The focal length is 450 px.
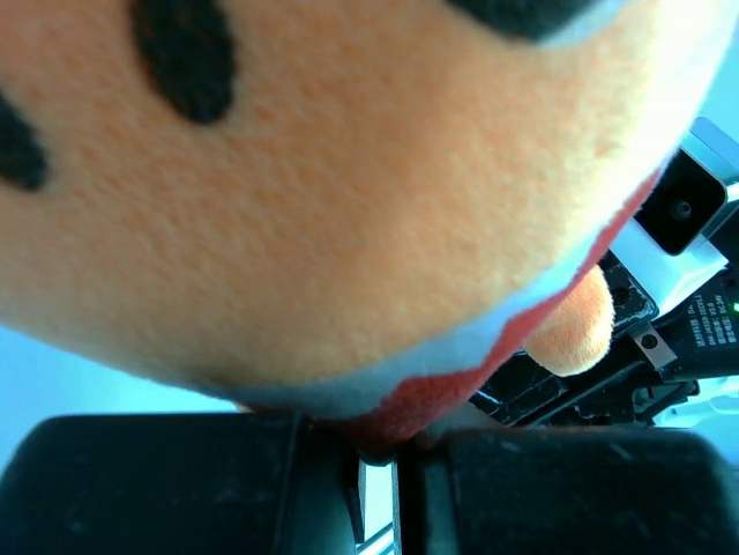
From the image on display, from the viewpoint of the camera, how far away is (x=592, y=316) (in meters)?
0.096

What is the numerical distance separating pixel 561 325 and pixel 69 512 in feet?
0.299

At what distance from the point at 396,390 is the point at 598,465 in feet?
0.107

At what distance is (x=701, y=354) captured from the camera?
0.716ft

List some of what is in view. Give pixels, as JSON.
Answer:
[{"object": "shark", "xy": [323, 185]}]

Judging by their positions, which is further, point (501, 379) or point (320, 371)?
point (501, 379)

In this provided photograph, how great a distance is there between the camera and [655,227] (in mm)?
198

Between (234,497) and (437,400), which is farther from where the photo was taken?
(437,400)

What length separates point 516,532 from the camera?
0.029m

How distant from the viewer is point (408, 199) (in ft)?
0.164

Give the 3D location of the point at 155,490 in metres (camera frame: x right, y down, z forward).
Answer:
(-0.016, 0.015, 0.031)

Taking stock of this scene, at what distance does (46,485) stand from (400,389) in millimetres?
40

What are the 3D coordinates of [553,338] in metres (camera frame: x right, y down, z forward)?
(0.039, 0.013, 0.099)

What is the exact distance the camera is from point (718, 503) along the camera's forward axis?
31mm

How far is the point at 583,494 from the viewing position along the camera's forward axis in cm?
3.1

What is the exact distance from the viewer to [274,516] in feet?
0.101

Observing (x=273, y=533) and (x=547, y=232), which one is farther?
(x=547, y=232)
